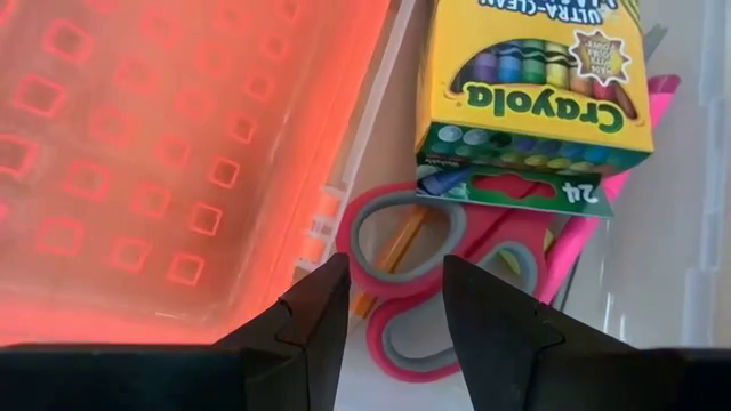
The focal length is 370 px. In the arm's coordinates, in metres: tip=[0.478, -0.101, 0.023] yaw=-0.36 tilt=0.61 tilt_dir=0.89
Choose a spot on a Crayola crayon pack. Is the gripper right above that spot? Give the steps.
Crayola crayon pack: pixel (537, 93)
Spot straight below the gripper: (388, 276)
Error right in the image ≈ 0.042 m
Error up in the image ≈ 0.056 m
Image right, in the arm's axes = (cos(yaw), sin(yaw)) = (cos(-0.36), sin(-0.36)) = (0.936, -0.352)
Image up, in the arm's axes = (-sin(yaw), cos(yaw)) = (0.352, 0.936)
Move = error right · image right + error up · image up = 0.042 · (0.936, -0.352) + 0.056 · (0.352, 0.936) = (0.059, 0.038) m
Goal = tip + move = (0.478, -0.101) + (0.059, 0.038) = (0.537, -0.063) m
Length of the move = √(0.059² + 0.038²) = 0.070 m
Lined up (within 0.02 m)? 0.070 ≥ 0.02, so no
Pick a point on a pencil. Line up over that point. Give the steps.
Pencil: pixel (393, 247)
Spot straight below the gripper: (388, 276)
Error right in the image ≈ 0.004 m
Error up in the image ≈ 0.011 m
Image right, in the arm's axes = (cos(yaw), sin(yaw)) = (cos(-0.36), sin(-0.36)) = (0.936, -0.352)
Image up, in the arm's axes = (-sin(yaw), cos(yaw)) = (0.352, 0.936)
Move = error right · image right + error up · image up = 0.004 · (0.936, -0.352) + 0.011 · (0.352, 0.936) = (0.008, 0.009) m
Goal = tip + move = (0.478, -0.101) + (0.008, 0.009) = (0.486, -0.092) m
Length of the move = √(0.008² + 0.009²) = 0.012 m
Lined up to begin with (within 0.02 m)? 0.012 < 0.02, so yes
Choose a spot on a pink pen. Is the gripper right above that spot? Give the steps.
Pink pen: pixel (562, 255)
Spot straight below the gripper: (388, 276)
Error right in the image ≈ 0.069 m
Error up in the image ≈ 0.008 m
Image right, in the arm's axes = (cos(yaw), sin(yaw)) = (cos(-0.36), sin(-0.36)) = (0.936, -0.352)
Image up, in the arm's axes = (-sin(yaw), cos(yaw)) = (0.352, 0.936)
Move = error right · image right + error up · image up = 0.069 · (0.936, -0.352) + 0.008 · (0.352, 0.936) = (0.067, -0.017) m
Goal = tip + move = (0.478, -0.101) + (0.067, -0.017) = (0.545, -0.118) m
Length of the move = √(0.067² + (-0.017)²) = 0.069 m
Lined up (within 0.02 m)? 0.069 ≥ 0.02, so no
